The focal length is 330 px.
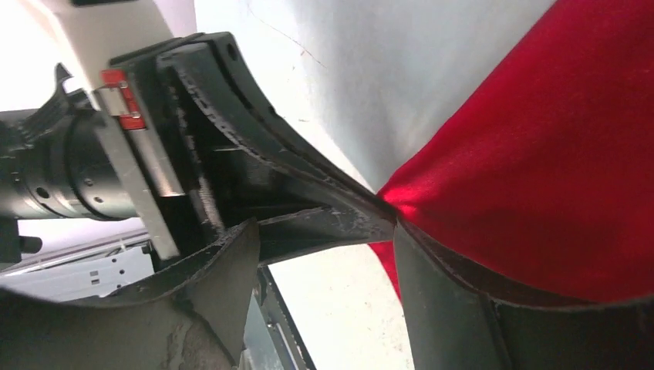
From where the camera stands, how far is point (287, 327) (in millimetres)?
441

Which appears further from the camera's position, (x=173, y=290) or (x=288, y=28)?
(x=288, y=28)

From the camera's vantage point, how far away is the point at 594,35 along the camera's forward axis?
3.21 inches

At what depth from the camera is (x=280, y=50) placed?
10.01 inches

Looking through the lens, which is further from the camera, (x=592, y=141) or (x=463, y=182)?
(x=463, y=182)

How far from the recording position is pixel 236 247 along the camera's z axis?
0.358ft

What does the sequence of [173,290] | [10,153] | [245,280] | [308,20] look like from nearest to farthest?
[173,290], [245,280], [10,153], [308,20]

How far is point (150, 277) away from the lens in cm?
7.9

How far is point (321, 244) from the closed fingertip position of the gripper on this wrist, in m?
0.022

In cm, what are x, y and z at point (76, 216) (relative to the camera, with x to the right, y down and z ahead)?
(-12.0, 1.5, 15.6)

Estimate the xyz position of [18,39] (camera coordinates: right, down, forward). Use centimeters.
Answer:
(-45.9, -21.4, 48.6)

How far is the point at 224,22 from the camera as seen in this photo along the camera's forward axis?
0.374 meters

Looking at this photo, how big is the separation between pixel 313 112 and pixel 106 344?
195 millimetres

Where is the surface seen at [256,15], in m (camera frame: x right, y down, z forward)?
(-0.063, -0.145, 0.283)

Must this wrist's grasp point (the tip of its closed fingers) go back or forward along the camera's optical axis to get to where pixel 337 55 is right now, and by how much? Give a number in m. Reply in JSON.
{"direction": "forward", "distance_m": 0.038}

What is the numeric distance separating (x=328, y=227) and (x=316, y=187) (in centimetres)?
2.3

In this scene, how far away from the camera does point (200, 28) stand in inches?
19.73

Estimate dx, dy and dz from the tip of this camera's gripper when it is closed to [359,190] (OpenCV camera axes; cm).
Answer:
(1.6, -1.5, 1.0)

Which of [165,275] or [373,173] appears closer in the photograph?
[165,275]

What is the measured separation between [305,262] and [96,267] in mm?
291

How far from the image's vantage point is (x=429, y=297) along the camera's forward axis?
97 mm

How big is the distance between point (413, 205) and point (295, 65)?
14.0 cm

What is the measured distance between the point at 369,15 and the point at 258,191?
0.321ft

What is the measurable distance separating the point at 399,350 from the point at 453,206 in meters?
0.112

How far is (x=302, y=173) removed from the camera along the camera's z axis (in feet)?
0.478

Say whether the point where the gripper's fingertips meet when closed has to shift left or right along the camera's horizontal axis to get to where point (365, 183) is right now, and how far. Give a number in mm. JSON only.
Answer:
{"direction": "right", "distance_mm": 22}

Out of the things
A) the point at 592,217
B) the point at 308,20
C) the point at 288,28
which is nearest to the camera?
the point at 592,217
